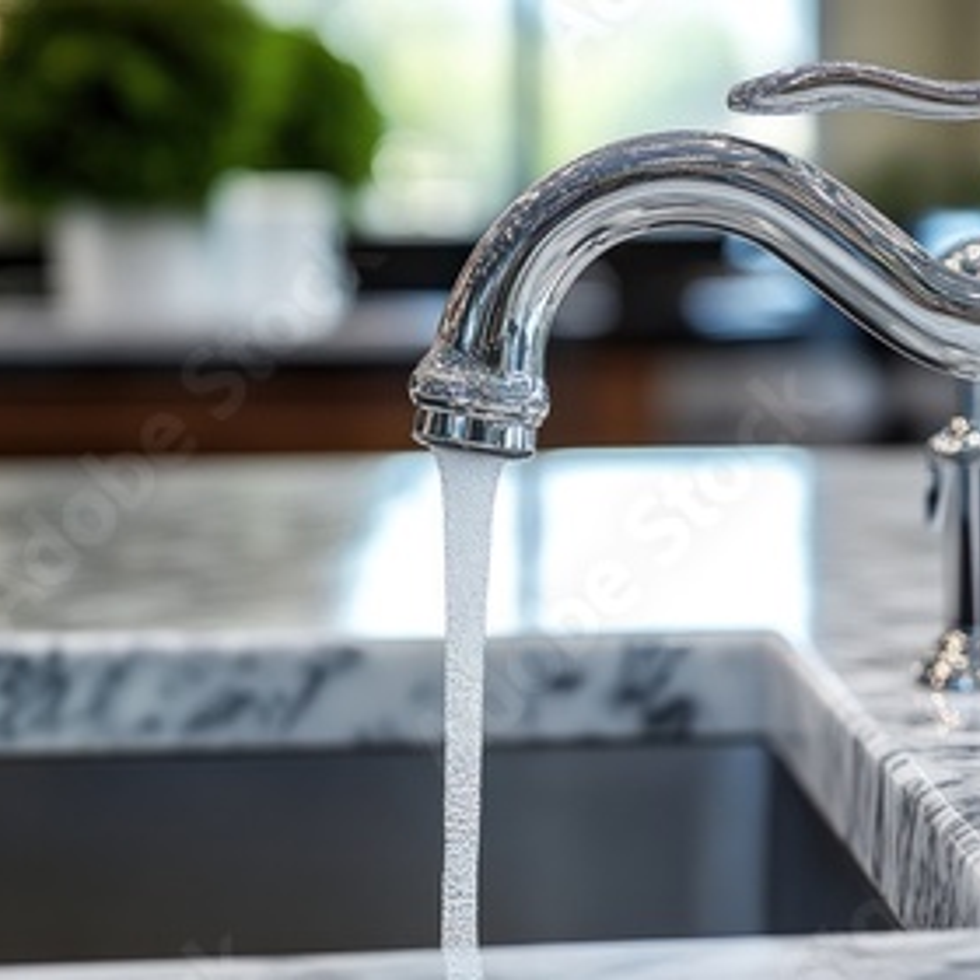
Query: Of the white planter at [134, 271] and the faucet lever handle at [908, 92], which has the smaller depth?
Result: faucet lever handle
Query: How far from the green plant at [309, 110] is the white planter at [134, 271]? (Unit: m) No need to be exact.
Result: 0.3
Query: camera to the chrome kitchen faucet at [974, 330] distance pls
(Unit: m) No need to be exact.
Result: 1.2
